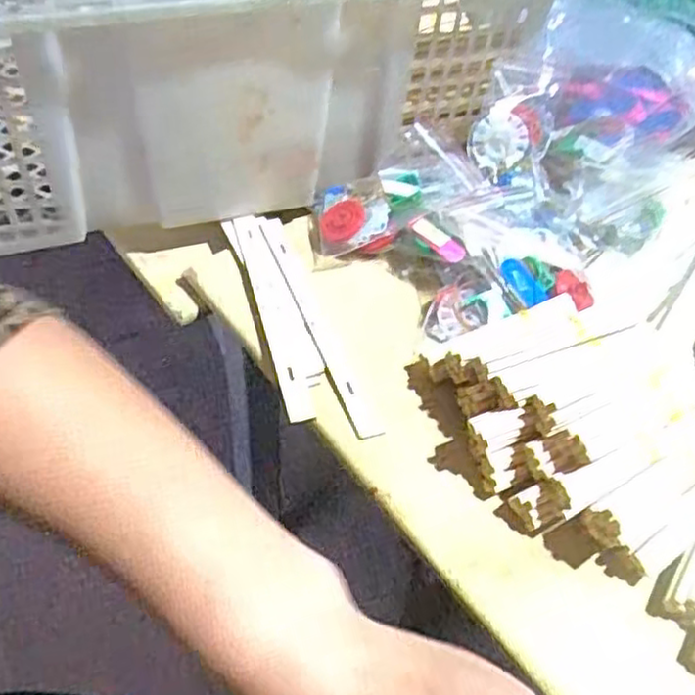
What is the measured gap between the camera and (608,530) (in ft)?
1.137

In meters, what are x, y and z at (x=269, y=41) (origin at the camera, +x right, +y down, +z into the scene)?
(-0.046, -0.179, 0.420)

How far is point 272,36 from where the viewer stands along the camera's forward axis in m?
0.418

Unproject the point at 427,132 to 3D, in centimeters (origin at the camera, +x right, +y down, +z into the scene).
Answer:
(5.9, -16.0, 53.2)

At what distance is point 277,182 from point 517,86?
189mm

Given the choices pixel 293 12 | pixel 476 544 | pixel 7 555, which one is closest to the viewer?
pixel 476 544

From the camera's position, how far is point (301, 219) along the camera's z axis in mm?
544

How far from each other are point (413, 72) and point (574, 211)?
0.149m

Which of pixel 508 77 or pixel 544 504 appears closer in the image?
pixel 544 504

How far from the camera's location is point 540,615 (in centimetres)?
35.3

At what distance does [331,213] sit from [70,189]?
174mm

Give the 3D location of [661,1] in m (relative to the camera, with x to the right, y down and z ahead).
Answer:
(0.284, -0.314, 0.649)

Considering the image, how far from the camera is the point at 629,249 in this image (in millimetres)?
518

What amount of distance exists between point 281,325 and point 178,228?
4.80 inches

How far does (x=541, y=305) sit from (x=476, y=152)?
148 millimetres

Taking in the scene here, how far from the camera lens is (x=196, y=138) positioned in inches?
18.23

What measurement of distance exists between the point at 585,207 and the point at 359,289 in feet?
0.562

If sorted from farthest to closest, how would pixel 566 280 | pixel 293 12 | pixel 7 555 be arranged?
1. pixel 7 555
2. pixel 566 280
3. pixel 293 12

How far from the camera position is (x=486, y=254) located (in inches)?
18.98

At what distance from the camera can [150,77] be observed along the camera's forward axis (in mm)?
417

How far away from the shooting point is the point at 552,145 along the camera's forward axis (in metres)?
0.551

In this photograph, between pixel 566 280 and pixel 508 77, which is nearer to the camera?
pixel 566 280

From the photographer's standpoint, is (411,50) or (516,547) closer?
(516,547)
